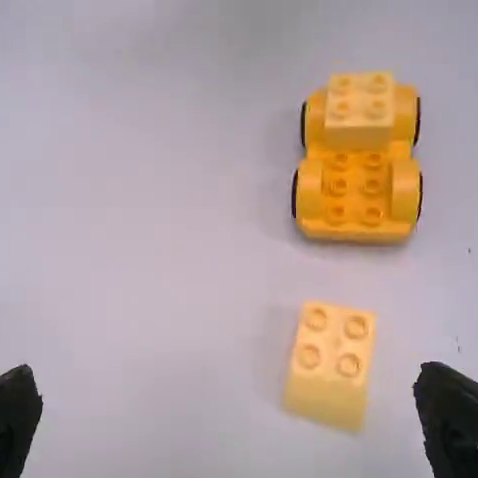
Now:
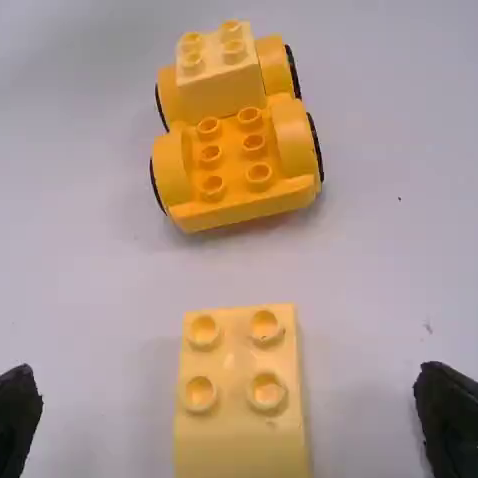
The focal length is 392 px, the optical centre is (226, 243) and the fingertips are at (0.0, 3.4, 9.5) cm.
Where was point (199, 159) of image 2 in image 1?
[330, 187]
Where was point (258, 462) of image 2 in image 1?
[337, 400]
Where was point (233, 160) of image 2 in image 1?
[355, 194]
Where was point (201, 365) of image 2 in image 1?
[312, 338]
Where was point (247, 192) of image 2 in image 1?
[360, 224]
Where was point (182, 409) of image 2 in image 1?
[297, 361]
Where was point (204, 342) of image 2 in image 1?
[317, 325]
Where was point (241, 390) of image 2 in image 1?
[335, 360]
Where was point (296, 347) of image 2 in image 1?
[372, 343]
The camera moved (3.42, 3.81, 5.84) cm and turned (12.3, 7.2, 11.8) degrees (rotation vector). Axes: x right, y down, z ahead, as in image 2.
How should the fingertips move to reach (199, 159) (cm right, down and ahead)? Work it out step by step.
Same point in image 1: (330, 187)
Lens distortion: small
With the camera's turn undone = (330, 187) rotated by (-12.3, -7.2, -11.8) degrees = (273, 257)
Disparity in y = 257 − 159 = 98 px
Pixels from centre = 257 − 243 = 14 px
Depth = (focal length × move down − pixels from centre × move ahead) ÷ disparity = (392 × 3.81 − 14 × 5.84) ÷ 98 = (1493.52 − 81.76) ÷ 98 = 1411.76 ÷ 98 = 14.4 cm
Right of the camera = (x − centre x) × depth ÷ focal length = (199 − 226) × 14.4 ÷ 392 = -1.0 cm
Down from the camera = (y − centre y) × depth ÷ focal length = (159 − 243) × 14.4 ÷ 392 = -3.1 cm
From the fingertips = (right, down, depth) − fingertips = (-1.0, -3.1, 14.4) − (0.0, 3.4, 9.5) = (-1.0, -6.5, 4.9) cm
Between the fingers? no
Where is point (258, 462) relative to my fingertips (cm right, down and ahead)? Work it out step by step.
Same point in image 1: (337, 400)
Lens distortion: small
With the camera's turn undone = (337, 400) rotated by (-12.3, -7.2, -11.8) degrees = (335, 476)
Disparity in x = 335 − 258 = 77 px
Pixels from centre = 335 − 226 = 109 px
Depth = (focal length × move right − pixels from centre × move ahead) ÷ disparity = (392 × 3.42 − 109 × 5.84) ÷ 77 = (1340.64 − 636.56) ÷ 77 = 704.08 ÷ 77 = 9.1 cm
Right of the camera = (x − centre x) × depth ÷ focal length = (258 − 226) × 9.1 ÷ 392 = 0.7 cm
Down from the camera = (y − centre y) × depth ÷ focal length = (462 − 243) × 9.1 ÷ 392 = 5.1 cm
From the fingertips = (right, down, depth) − fingertips = (0.7, 5.1, 9.1) − (0.0, 3.4, 9.5) = (0.7, 1.7, -0.4) cm
Between the fingers? maybe
